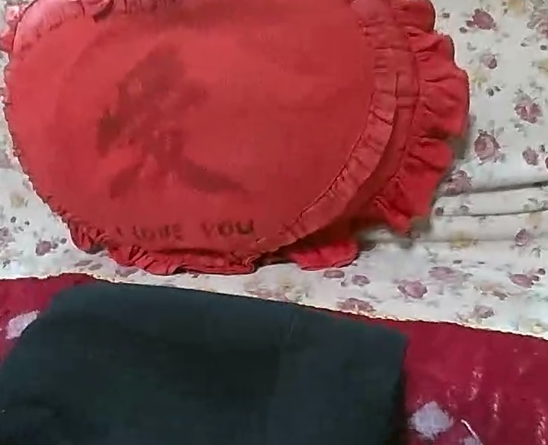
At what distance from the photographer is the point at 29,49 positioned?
38.8 cm

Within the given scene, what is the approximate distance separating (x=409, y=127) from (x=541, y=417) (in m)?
0.237

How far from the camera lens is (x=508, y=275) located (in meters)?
0.396

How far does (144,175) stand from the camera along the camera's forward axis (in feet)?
1.267

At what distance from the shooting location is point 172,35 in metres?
0.348

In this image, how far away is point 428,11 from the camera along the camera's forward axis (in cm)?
35.7

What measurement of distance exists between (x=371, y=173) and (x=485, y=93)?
161 mm

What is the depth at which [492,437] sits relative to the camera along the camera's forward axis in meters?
0.206

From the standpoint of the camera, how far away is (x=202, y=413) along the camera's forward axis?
189 millimetres

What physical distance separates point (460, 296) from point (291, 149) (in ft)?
0.571

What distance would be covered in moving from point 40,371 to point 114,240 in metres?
0.245

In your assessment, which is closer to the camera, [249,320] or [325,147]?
[249,320]

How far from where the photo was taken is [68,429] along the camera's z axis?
0.184m

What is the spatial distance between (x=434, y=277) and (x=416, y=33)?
20.8 cm

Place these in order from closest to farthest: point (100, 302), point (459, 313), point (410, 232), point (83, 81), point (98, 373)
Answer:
point (98, 373)
point (100, 302)
point (459, 313)
point (83, 81)
point (410, 232)

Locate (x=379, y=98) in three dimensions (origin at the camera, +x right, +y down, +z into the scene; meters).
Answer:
(0.081, -0.098, 0.346)

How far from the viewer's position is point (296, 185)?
0.374 m

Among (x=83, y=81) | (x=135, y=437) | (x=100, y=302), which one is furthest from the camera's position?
(x=83, y=81)

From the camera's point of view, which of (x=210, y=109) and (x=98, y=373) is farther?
(x=210, y=109)

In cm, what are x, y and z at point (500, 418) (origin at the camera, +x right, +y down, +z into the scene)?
(12.6, 9.3, 21.6)

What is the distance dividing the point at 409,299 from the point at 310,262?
10.1 cm

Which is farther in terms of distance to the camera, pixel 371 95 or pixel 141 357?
pixel 371 95

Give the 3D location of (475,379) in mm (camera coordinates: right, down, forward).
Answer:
(117, 80, 240)
